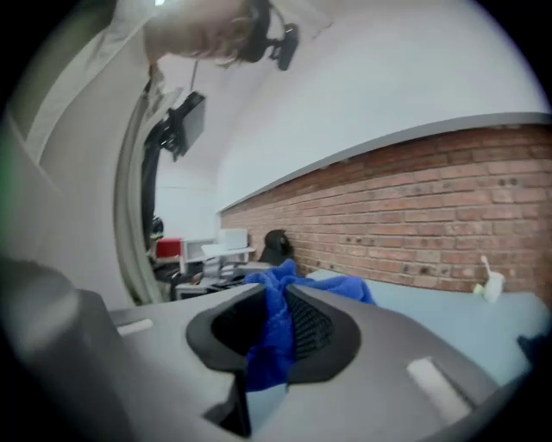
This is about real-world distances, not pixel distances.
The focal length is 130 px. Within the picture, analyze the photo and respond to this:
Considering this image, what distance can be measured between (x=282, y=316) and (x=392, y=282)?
2.259ft

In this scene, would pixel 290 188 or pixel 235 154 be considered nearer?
pixel 290 188

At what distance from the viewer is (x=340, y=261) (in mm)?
738

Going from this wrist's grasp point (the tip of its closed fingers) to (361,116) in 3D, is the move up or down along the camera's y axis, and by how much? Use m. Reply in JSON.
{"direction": "up", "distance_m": 0.541}

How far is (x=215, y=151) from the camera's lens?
2867 millimetres

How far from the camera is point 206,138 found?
244.2cm

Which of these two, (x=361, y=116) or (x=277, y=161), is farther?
(x=277, y=161)

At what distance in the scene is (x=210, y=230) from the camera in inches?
123.44

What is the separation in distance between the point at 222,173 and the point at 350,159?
230.4 centimetres

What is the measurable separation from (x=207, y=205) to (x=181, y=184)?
889 millimetres

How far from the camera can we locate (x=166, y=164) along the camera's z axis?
8.745 feet

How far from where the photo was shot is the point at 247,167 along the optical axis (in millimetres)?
1471

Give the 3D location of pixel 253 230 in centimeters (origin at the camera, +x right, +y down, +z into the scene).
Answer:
(-31.3, 14.2, 168.9)

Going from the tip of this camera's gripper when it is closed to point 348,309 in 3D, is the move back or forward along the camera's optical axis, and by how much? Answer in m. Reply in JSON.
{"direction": "back", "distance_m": 0.046}

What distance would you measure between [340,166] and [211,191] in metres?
3.332

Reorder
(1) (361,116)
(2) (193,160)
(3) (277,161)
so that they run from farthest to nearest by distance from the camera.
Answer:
(2) (193,160)
(3) (277,161)
(1) (361,116)

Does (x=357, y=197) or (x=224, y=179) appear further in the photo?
(x=224, y=179)

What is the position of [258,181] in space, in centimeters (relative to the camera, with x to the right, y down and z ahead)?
(-18.8, -38.5, 127.4)

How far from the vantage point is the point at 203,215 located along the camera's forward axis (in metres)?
3.119

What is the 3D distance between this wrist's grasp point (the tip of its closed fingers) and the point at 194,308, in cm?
6.2

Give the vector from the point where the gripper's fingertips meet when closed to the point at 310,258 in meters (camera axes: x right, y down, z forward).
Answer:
(0.253, 0.234, 0.830)

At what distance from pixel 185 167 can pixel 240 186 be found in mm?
2506

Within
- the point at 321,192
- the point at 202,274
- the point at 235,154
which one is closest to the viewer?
the point at 202,274

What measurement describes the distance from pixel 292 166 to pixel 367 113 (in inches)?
21.73

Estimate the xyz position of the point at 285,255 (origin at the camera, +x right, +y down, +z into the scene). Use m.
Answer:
(0.062, 0.243, 0.888)

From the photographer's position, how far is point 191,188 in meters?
3.017

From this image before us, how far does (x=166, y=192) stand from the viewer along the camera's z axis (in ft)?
8.907
